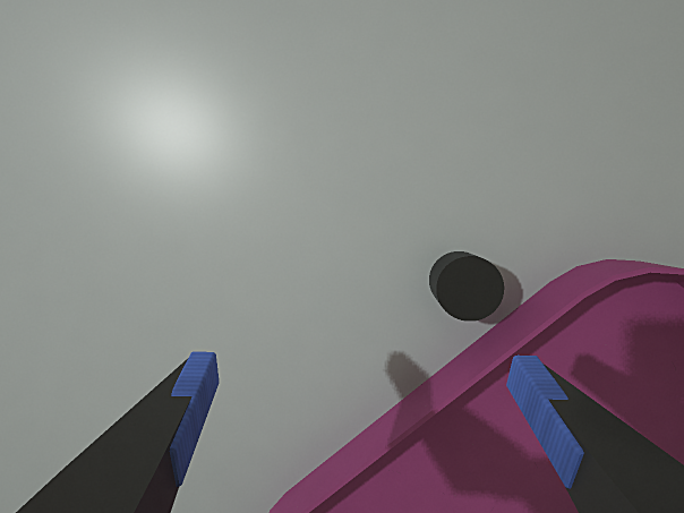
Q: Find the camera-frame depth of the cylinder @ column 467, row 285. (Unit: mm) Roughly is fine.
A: About 188 mm.
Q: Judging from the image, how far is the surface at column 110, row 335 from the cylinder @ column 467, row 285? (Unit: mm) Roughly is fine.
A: About 204 mm.
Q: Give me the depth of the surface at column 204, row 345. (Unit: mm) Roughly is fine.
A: About 230 mm.
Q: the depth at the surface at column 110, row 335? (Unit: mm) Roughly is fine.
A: About 235 mm.
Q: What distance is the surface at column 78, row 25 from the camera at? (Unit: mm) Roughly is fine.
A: About 218 mm.
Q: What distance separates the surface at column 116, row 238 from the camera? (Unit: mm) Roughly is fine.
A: About 228 mm.
